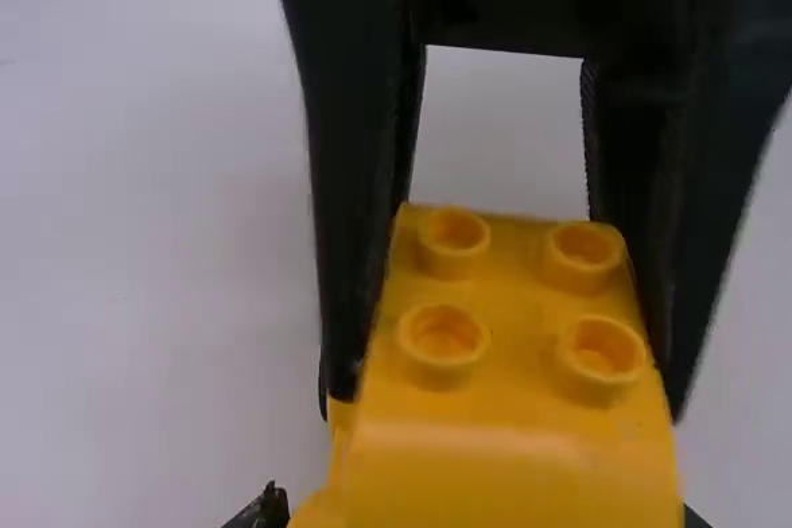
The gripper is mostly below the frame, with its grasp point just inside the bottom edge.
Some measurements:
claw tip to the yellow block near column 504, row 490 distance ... 45mm.
